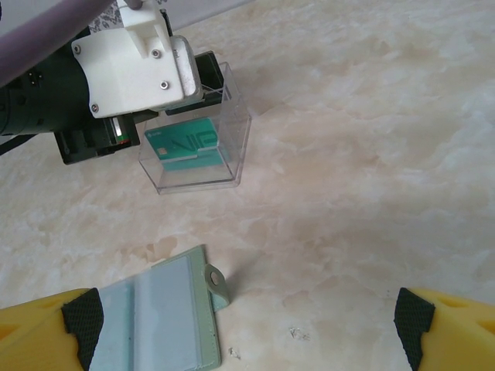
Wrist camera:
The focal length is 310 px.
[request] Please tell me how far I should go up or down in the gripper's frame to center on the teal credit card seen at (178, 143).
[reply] down: 2.5 cm
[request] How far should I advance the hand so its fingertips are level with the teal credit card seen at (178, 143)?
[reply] ~24.6 cm
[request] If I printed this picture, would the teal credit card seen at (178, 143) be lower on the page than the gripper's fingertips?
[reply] no
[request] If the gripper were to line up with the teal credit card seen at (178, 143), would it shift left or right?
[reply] left
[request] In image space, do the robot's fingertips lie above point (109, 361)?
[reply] yes
